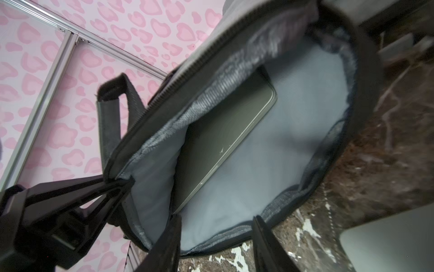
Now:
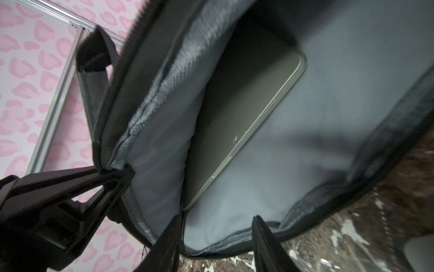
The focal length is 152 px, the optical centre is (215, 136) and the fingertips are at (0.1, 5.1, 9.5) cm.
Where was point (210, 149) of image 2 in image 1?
[200, 161]
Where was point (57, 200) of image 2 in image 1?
[71, 206]
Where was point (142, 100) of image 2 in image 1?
[157, 131]
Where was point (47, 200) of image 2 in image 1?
[64, 206]
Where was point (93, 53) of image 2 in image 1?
[112, 87]
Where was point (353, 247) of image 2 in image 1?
[310, 240]
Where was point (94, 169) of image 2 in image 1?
[100, 178]
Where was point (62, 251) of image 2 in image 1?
[72, 251]
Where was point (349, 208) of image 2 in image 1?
[307, 209]
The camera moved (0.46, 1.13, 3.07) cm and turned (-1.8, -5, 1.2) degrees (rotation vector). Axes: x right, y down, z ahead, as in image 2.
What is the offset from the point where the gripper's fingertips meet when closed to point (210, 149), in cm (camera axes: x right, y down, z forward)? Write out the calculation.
In image 1: (200, 161)
Lens distortion: small
Without the rotation = (200, 161) rotated by (1.8, 5, -1.2) degrees = (214, 156)
Parallax in y = 156 - 149 = 7 px, too small to triangulate
Estimated depth ~ 22.3 cm
Right of the camera = (x - centre x) * depth / focal length = (210 - 215) * 22.3 / 152 = -0.7 cm
Down from the camera = (y - centre y) * depth / focal length = (149 - 136) * 22.3 / 152 = 1.9 cm
Offset = (right, down, depth) - fingertips = (-0.7, 1.9, 22.3) - (0.1, 5.1, 9.5) = (-0.8, -3.2, 12.8) cm
If I closed now, would that point be between the fingertips? no
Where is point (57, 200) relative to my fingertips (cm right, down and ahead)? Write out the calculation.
In image 1: (71, 206)
Lens distortion: small
Without the rotation = (71, 206) rotated by (1.8, 5, -1.2) degrees = (97, 198)
Parallax in x = 97 - 57 = 40 px
Pixels from centre = 97 - 215 = -118 px
Depth = (focal length * move right - pixels from centre * move ahead) / parallax = (152 * 0.46 - (-118) * 3.07) / 40 = (69.92 - (-362.26)) / 40 = 432.18 / 40 = 10.8 cm
Right of the camera ~ -11.3 cm
Down from the camera ~ 4.2 cm
Offset = (right, down, depth) - fingertips = (-11.3, 4.2, 10.8) - (0.1, 5.1, 9.5) = (-11.4, -0.9, 1.3) cm
If I closed now, would that point be between the fingertips? no
